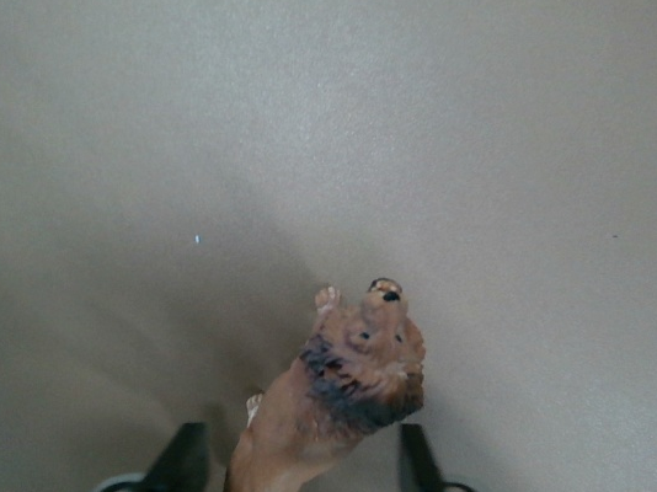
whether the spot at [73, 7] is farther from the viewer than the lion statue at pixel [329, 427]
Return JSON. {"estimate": true}
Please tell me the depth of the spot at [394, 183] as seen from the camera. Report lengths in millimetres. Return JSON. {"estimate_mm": 181}
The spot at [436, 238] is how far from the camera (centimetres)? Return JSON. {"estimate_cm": 18.4}
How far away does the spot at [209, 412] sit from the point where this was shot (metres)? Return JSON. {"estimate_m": 0.187}
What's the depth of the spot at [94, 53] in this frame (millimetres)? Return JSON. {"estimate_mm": 173}
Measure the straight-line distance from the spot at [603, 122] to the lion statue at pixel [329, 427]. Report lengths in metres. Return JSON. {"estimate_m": 0.153}
